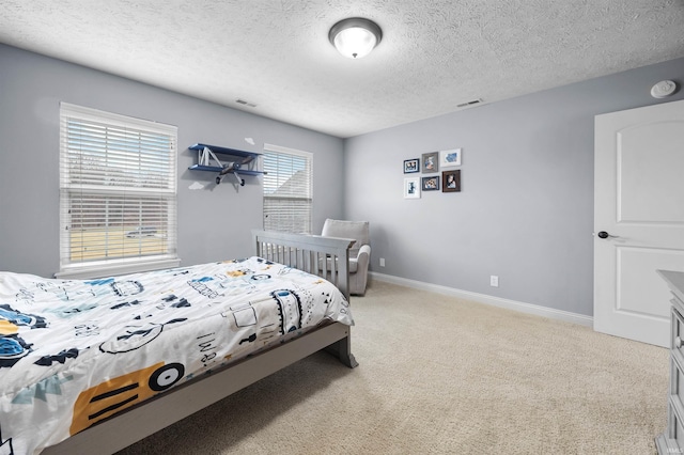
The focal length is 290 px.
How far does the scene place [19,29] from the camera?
1.98 meters

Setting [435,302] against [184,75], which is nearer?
[184,75]

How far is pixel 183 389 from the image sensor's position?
4.22 feet

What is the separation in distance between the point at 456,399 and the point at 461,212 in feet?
7.98

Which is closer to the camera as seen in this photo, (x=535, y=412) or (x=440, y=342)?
(x=535, y=412)

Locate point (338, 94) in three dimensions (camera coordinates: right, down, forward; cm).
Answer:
(-4, -143, 308)

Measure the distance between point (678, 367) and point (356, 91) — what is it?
2.98 meters

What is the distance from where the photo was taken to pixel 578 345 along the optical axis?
2.40 metres

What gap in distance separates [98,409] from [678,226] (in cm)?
384

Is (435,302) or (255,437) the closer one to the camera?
(255,437)

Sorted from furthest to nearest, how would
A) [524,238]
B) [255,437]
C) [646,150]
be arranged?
[524,238] > [646,150] > [255,437]

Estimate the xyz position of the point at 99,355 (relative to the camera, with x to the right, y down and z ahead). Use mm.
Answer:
(-901, 475, 1065)

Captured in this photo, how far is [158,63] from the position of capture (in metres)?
2.43

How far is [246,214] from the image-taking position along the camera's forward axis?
3645 millimetres

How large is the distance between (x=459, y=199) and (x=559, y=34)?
1910mm

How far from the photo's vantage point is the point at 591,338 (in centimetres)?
253

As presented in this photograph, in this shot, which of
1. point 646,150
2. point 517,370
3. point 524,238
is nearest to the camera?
point 517,370

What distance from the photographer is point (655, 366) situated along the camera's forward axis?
2.06 metres

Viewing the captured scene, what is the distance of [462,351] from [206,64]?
3.21 m

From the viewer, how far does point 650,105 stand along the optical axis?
2.48 m

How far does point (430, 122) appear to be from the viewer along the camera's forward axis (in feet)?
12.7

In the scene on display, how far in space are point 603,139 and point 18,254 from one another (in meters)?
5.01

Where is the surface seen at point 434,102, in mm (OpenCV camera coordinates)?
(1065, -1446, 3299)
